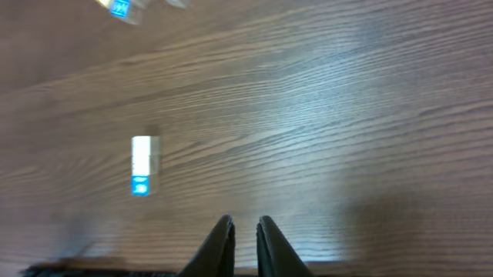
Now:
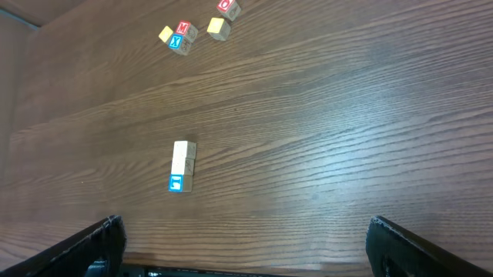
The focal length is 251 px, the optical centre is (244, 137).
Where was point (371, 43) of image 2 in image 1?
[361, 20]
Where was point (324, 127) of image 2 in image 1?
[307, 119]
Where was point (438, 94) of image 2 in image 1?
[432, 85]
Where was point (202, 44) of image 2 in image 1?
[156, 11]
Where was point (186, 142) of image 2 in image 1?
[147, 138]
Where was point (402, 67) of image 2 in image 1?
[395, 51]
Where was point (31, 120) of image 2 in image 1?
out of view
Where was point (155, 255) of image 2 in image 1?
[125, 259]
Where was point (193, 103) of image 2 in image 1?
[152, 87]
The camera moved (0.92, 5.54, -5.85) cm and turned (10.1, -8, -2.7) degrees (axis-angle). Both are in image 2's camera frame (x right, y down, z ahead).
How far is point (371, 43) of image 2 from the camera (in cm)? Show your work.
Same point in image 1: (361, 20)
Lens distortion: small
With the camera's turn undone = (361, 20) rotated by (-10.1, 8, 2.7) degrees = (402, 70)
Parallax in x = 402 − 371 = 31 px
Pixels from centre = 402 − 244 = 158 px
Depth = (focal length × move right − pixels from centre × move ahead) / parallax = (251 × 0.92 − 158 × (-5.85)) / 31 = (230.92 − (-924.3)) / 31 = 1155.22 / 31 = 37.3 cm
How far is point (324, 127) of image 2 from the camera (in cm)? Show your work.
Same point in image 1: (307, 119)
Lens distortion: small
With the camera's turn undone = (307, 119) rotated by (-10.1, 8, 2.7) degrees = (346, 168)
Parallax in y = 168 − 127 = 41 px
Pixels from centre = 168 − 137 = 31 px
Depth = (focal length × move down − pixels from centre × move ahead) / parallax = (251 × 5.54 − 31 × (-5.85)) / 41 = (1390.54 − (-181.35)) / 41 = 1571.89 / 41 = 38.3 cm
